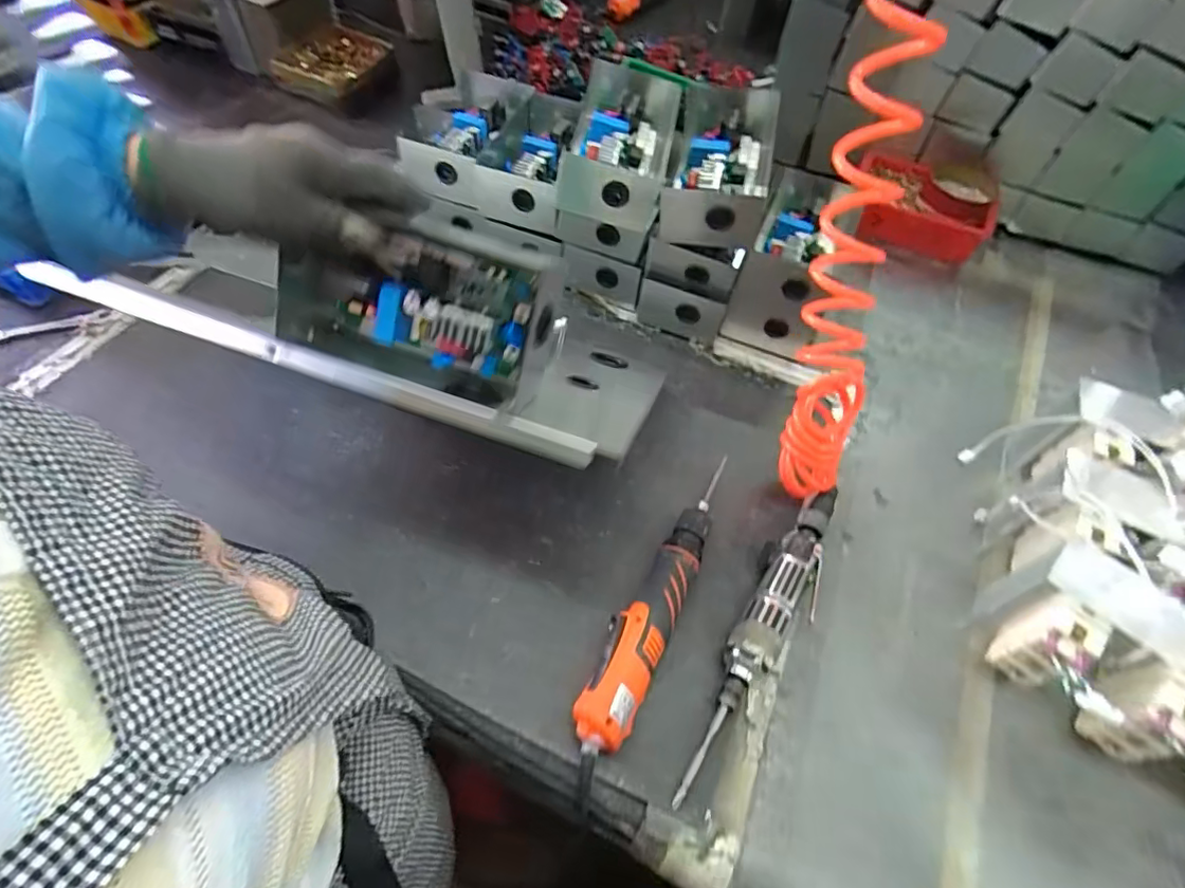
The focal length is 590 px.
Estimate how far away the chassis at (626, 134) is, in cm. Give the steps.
Opposite edges: (641, 71), (598, 221)
Physical span parallel to the image plane: about 17.8 cm
Span in the image = sqrt((641 - 598)^2 + (221 - 71)^2) = 156 px
Depth = focal length * physical span / span in the image = 590 * 17.8 / 156 = 67.3 cm
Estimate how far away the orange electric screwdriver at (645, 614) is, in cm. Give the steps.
Opposite edges: (721, 460), (597, 755)
Physical span parallel to the image plane: about 29.0 cm
Span in the image = sqrt((721 - 597)^2 + (755 - 460)^2) = 320 px
Depth = focal length * physical span / span in the image = 590 * 29.0 / 320 = 53.5 cm
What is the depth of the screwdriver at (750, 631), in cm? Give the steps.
Opposite edges: (821, 493), (679, 808)
Physical span parallel to the image plane: about 30.5 cm
Span in the image = sqrt((821 - 679)^2 + (808 - 493)^2) = 346 px
Depth = focal length * physical span / span in the image = 590 * 30.5 / 346 = 52.0 cm
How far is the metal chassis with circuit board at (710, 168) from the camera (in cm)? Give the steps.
Opposite edges: (732, 88), (705, 247)
Physical span parallel to the image plane: about 18.0 cm
Span in the image = sqrt((732 - 705)^2 + (247 - 88)^2) = 161 px
Depth = focal length * physical span / span in the image = 590 * 18.0 / 161 = 66.0 cm
